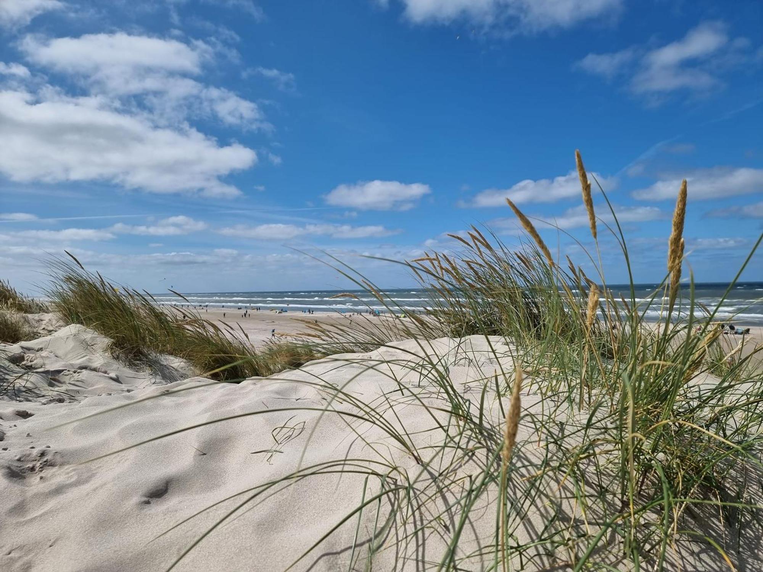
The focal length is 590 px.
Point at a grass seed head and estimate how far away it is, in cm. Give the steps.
Pixel: (512, 417)
Edges: (506, 463), (519, 366)
Size in the image = √((519 - 506)² + (463 - 366)²) = 98 px
Physical size ≈ 16.0 cm
Distance = focal length × physical size / size in the image = 590 × 16.0 / 98 = 96.3 cm
